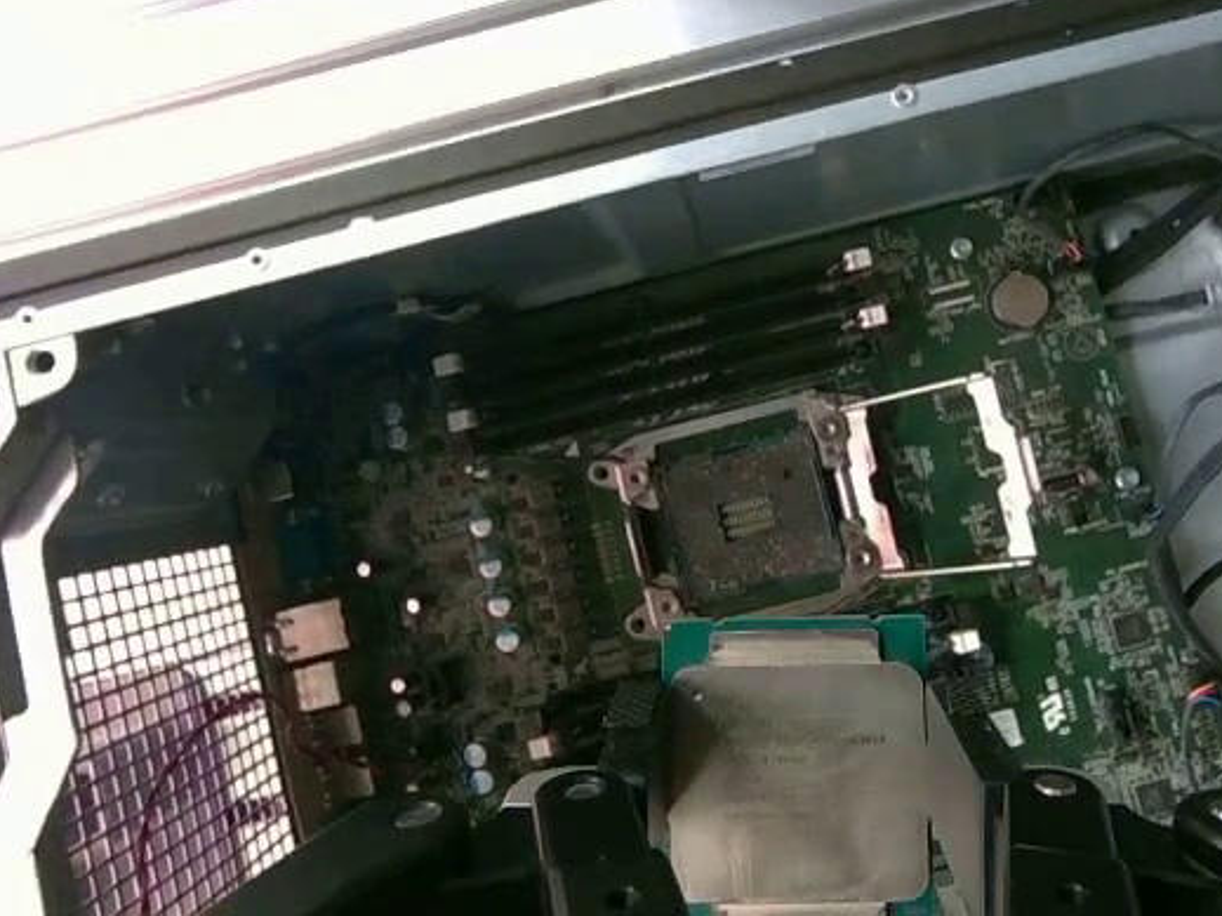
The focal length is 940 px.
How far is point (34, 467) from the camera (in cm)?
20.6
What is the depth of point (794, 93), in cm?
19.3
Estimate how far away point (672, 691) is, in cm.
15.6
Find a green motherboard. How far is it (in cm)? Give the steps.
Position in the image: (869, 420)
Opposite edges: (347, 658), (1150, 492)
Apparent size = √((1150 − 347)² + (658 − 492)²) = 820 px
True size ≈ 28.7 cm
Depth = focal length × true size ÷ apparent size = 940 × 28.7 ÷ 820 = 32.9 cm
